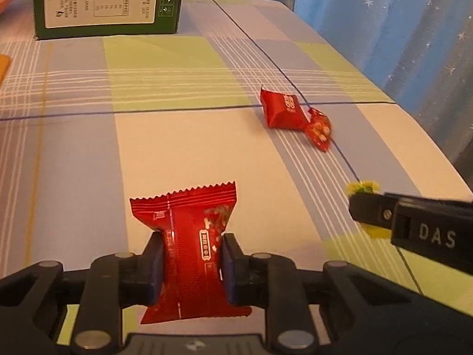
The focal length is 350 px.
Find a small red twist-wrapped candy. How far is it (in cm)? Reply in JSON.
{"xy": [282, 112], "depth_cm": 34.0}
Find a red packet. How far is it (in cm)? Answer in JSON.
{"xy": [192, 219], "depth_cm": 15.2}
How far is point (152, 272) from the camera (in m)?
0.099
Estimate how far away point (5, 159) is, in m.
0.272
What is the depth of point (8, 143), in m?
0.286
